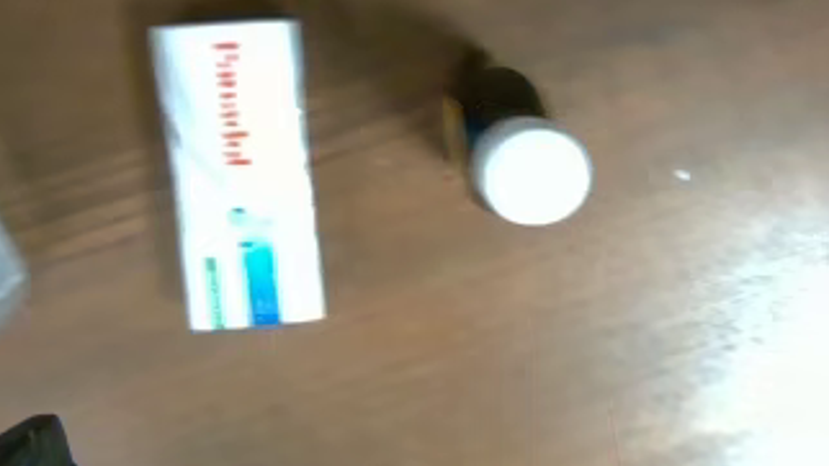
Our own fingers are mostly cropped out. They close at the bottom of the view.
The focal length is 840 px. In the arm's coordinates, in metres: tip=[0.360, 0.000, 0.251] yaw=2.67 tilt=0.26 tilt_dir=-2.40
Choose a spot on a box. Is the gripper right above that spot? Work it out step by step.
Box: at (227, 65)
Where the gripper would land: (380, 127)
Gap right in the image ≈ -0.058 m
Gap up in the image ≈ 0.028 m
Image right, in the arm's axes = (cos(yaw), sin(yaw)) = (cos(2.67), sin(2.67)) = (-0.891, 0.454)
Image up, in the arm's axes = (-sin(yaw), cos(yaw)) = (-0.454, -0.891)
Move = gap right * image right + gap up * image up = -0.058 * (-0.891, 0.454) + 0.028 * (-0.454, -0.891) = (0.039, -0.051) m
New position = tip + move = (0.360, 0.000) + (0.039, -0.051) = (0.399, -0.051) m
Distance to move = sqrt(0.039^2 + (-0.051)^2) = 0.064 m
Lined up (within 0.02 m)? 0.064 >= 0.02, so no
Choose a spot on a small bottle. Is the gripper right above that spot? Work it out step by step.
Small bottle: at (526, 160)
Where the gripper would land: (380, 127)
Gap right in the image ≈ 0.040 m
Gap up in the image ≈ 0.007 m (as if seen from straight overhead; perspective puts the point's pixel below the landing spot)
Image right, in the arm's axes = (cos(yaw), sin(yaw)) = (cos(2.67), sin(2.67)) = (-0.891, 0.454)
Image up, in the arm's axes = (-sin(yaw), cos(yaw)) = (-0.454, -0.891)
Move = gap right * image right + gap up * image up = 0.040 * (-0.891, 0.454) + 0.007 * (-0.454, -0.891) = (-0.039, 0.012) m
New position = tip + move = (0.360, 0.000) + (-0.039, 0.012) = (0.321, 0.012) m
Distance to move = sqrt((-0.039)^2 + 0.012^2) = 0.041 m
Lined up (within 0.02 m)? 0.041 >= 0.02, so no
